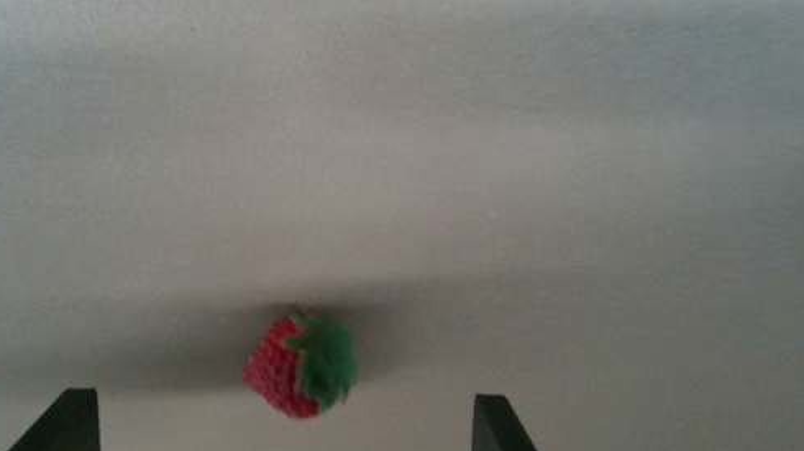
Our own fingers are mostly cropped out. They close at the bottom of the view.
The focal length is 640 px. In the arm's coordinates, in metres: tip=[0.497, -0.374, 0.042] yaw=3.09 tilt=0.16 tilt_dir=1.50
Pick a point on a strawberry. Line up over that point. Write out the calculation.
Strawberry: at (301, 366)
Where the gripper would land: (291, 380)
Error right in the picture ~ 0.003 m
Error up in the picture ~ 0.003 m
Picture right, in the arm's axes = (cos(yaw), sin(yaw)) = (cos(3.09), sin(3.09)) = (-0.999, 0.052)
Picture up, in the arm's axes = (-sin(yaw), cos(yaw)) = (-0.052, -0.999)
Move = error right * picture right + error up * picture up = 0.003 * (-0.999, 0.052) + 0.003 * (-0.052, -0.999) = (-0.003, -0.003) m
New position = tip + move = (0.497, -0.374) + (-0.003, -0.003) = (0.494, -0.377) m
Length of the move = sqrt((-0.003)**2 + (-0.003)**2) = 0.004 m
Lined up already (within 0.02 m)? 0.004 < 0.02, so yes
